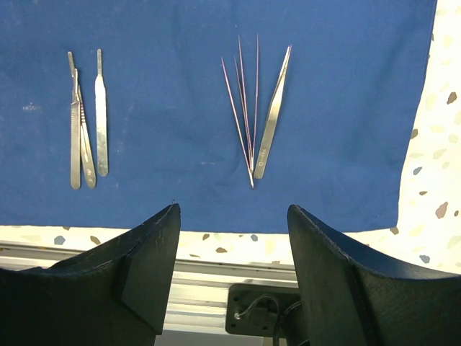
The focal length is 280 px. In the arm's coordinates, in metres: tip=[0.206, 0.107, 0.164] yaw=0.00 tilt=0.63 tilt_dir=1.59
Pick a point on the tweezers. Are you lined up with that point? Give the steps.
Tweezers: pixel (276, 102)
Spot straight below the gripper: (237, 159)
Error right in the picture ~ 0.038 m
Error up in the picture ~ 0.057 m
Picture right, in the arm's axes = (cos(yaw), sin(yaw)) = (cos(0.00), sin(0.00)) = (1.000, 0.000)
Picture up, in the arm's axes = (-sin(yaw), cos(yaw)) = (0.000, 1.000)
Move = error right * picture right + error up * picture up = 0.038 * (1.000, 0.000) + 0.057 * (0.000, 1.000) = (0.038, 0.057) m
Goal = tip + move = (0.206, 0.107) + (0.038, 0.057) = (0.244, 0.164) m
Distance to move = sqrt(0.038**2 + 0.057**2) = 0.069 m
Lined up (within 0.02 m)? 0.069 >= 0.02, so no
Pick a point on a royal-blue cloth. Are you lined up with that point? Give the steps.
Royal-blue cloth: pixel (359, 59)
Spot straight below the gripper: (237, 159)
Error right in the picture ~ 0.115 m
Error up in the picture ~ 0.097 m
Picture right, in the arm's axes = (cos(yaw), sin(yaw)) = (cos(0.00), sin(0.00)) = (1.000, 0.000)
Picture up, in the arm's axes = (-sin(yaw), cos(yaw)) = (0.000, 1.000)
Move = error right * picture right + error up * picture up = 0.115 * (1.000, 0.000) + 0.097 * (0.000, 1.000) = (0.115, 0.097) m
Goal = tip + move = (0.206, 0.107) + (0.115, 0.097) = (0.321, 0.204) m
Distance to move = sqrt(0.115**2 + 0.097**2) = 0.150 m
Lined up (within 0.02 m)? 0.150 >= 0.02, so no
